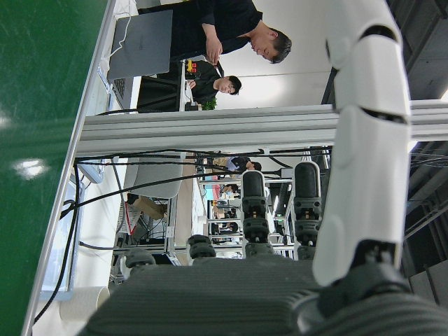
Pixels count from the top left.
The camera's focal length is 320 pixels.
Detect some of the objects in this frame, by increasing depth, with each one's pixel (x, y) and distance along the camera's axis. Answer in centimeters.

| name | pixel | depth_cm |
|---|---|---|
| white paper roll | [85, 301] | 75.0 |
| gray laptop | [145, 50] | 111.6 |

